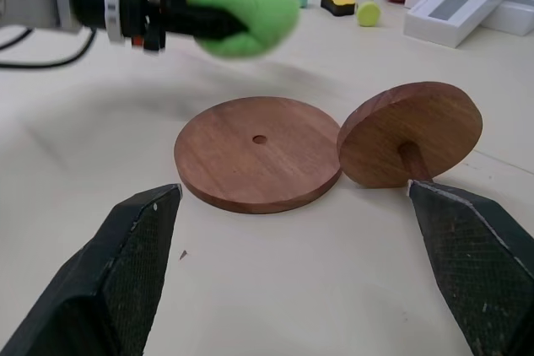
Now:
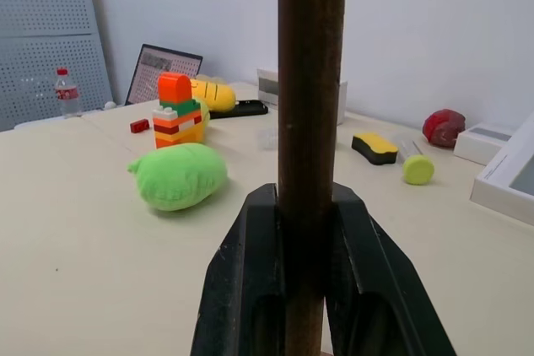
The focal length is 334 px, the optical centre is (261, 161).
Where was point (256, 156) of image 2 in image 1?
hidden
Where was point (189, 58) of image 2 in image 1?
out of view
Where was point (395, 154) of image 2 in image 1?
[353, 6]
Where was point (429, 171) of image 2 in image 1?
[376, 14]
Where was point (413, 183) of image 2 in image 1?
[363, 25]
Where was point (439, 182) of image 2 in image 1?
[386, 25]
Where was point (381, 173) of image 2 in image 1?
[341, 22]
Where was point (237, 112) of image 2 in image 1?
out of view
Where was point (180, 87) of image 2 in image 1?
out of view
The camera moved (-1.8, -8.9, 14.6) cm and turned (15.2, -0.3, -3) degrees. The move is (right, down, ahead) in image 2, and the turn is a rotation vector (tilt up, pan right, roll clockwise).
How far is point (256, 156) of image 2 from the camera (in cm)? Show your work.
Match in image 1: hidden, so can't triangulate
Estimated depth ≈ 46.8 cm
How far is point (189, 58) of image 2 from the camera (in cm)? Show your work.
Match in image 1: out of view, so can't triangulate
Estimated depth ≈ 94.0 cm
